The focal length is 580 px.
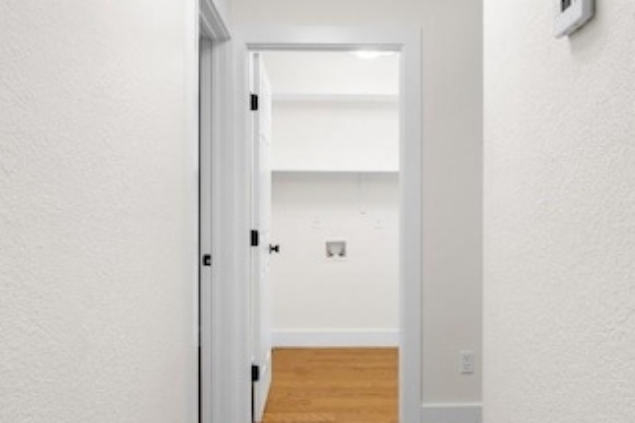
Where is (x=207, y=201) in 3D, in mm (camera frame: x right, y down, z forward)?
(-503, -42, 2692)

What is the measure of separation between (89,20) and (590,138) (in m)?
0.94

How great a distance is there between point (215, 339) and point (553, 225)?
1.95 meters

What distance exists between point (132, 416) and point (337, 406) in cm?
205

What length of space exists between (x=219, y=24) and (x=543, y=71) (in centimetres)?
176

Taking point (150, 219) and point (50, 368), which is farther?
point (150, 219)

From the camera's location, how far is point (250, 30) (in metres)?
2.81

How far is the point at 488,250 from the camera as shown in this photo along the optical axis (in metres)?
1.46

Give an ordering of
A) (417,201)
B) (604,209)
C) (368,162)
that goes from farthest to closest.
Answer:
1. (368,162)
2. (417,201)
3. (604,209)

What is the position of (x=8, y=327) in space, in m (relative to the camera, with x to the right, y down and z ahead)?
(-0.44, 0.17, 0.83)

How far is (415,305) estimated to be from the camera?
2.83m

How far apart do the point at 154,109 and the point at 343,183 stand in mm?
3449

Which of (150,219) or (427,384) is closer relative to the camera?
(150,219)

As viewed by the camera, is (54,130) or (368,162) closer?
(54,130)

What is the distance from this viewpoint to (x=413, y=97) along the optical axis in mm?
2837

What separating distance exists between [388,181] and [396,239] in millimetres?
495

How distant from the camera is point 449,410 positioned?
2.82m

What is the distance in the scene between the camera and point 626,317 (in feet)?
2.62

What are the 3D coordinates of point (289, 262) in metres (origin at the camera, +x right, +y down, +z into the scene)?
(-0.23, 0.44, 4.91)

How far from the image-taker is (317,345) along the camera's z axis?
4.84 m

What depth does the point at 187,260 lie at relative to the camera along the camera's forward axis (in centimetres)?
193

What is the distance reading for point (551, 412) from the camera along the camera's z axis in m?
1.06

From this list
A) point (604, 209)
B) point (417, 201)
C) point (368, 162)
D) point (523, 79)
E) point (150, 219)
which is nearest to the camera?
point (604, 209)
